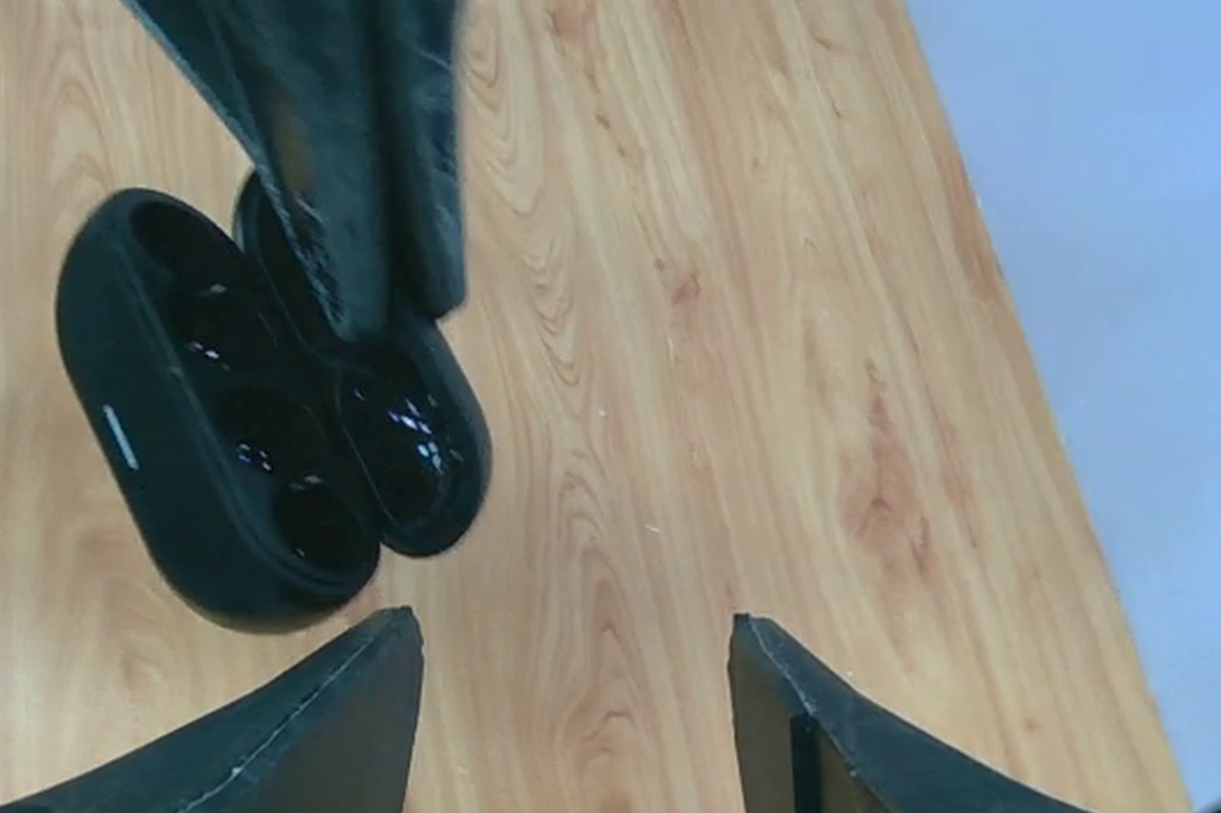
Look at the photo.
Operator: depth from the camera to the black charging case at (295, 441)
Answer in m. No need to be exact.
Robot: About 0.14 meters from the camera.
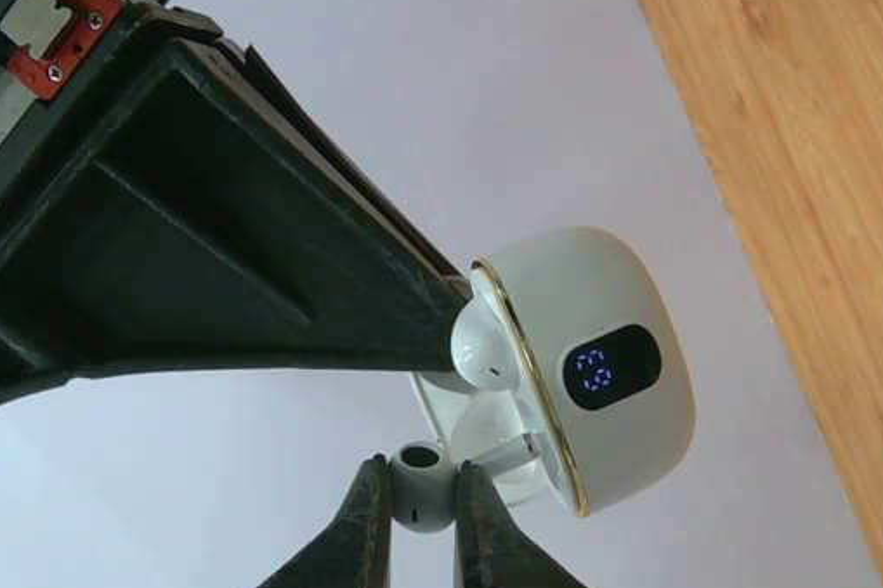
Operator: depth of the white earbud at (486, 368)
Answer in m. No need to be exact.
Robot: About 0.14 meters from the camera.
